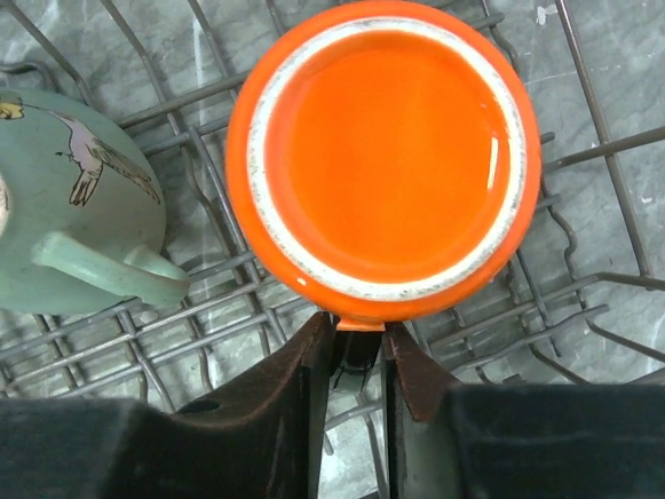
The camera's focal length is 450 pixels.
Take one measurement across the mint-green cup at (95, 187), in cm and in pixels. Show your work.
Actual size ≈ 8.0 cm
Edges: (95, 110), (95, 311)
Size in the image = 311 - 110 = 201 px
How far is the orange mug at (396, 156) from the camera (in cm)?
11.2
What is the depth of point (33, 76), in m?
0.190
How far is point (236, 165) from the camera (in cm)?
10.8
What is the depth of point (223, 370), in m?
0.210
